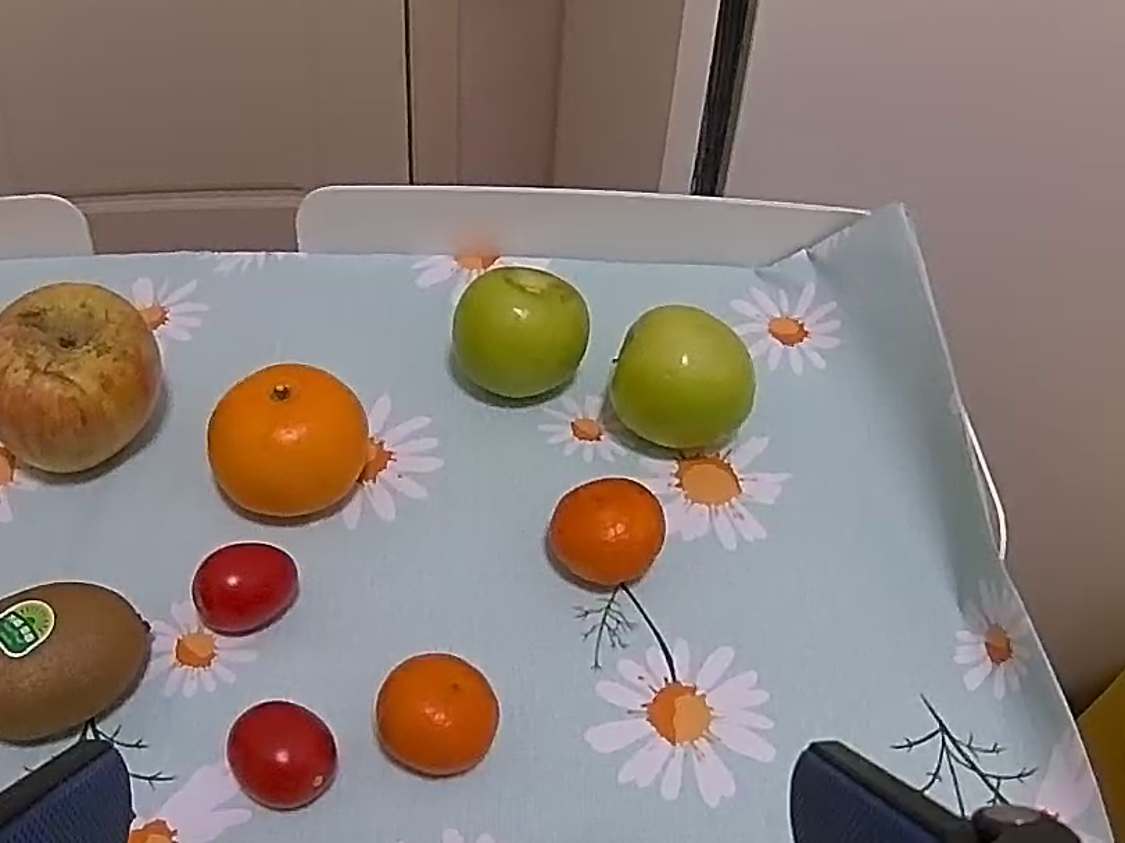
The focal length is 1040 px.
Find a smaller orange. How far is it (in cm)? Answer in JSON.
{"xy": [434, 702], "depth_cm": 29.7}
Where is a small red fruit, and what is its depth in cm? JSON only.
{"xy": [280, 752], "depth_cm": 29.2}
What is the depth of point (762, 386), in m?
0.42
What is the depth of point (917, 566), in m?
0.36
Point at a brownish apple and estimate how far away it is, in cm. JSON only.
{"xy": [72, 357], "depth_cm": 35.4}
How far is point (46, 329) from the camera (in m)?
0.36
